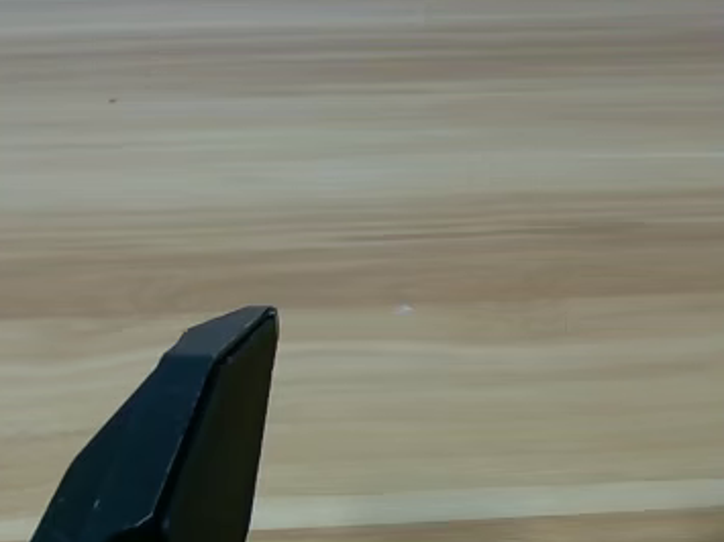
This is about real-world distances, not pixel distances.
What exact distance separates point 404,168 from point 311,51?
5.22 inches

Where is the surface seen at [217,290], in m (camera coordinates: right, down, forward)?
(-0.046, 0.006, 0.264)

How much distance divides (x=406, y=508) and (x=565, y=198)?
14.0 centimetres

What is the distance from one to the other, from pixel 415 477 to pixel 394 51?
267 millimetres

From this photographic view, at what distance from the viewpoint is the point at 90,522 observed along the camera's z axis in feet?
0.263

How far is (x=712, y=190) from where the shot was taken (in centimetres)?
27.7

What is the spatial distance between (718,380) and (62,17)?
42.6cm

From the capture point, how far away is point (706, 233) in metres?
0.257

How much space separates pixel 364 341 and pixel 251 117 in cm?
16.2

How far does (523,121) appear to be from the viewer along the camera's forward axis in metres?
0.333

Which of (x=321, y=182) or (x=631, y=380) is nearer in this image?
(x=631, y=380)

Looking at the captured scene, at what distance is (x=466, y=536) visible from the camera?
18.0 centimetres

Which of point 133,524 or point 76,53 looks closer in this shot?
point 133,524

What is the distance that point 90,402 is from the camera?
8.95 inches

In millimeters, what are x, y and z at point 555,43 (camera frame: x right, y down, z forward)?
(97, -114, 398)

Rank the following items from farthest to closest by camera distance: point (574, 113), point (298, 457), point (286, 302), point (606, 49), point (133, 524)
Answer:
point (606, 49)
point (574, 113)
point (286, 302)
point (298, 457)
point (133, 524)

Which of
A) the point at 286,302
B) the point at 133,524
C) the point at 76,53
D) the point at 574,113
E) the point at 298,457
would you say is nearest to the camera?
the point at 133,524

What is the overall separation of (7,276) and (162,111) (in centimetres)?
12.2

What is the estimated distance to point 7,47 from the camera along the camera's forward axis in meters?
0.458

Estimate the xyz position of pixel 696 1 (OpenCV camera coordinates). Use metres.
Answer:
(0.182, -0.147, 0.425)

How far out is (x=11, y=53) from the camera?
449 mm

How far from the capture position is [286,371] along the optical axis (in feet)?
0.755
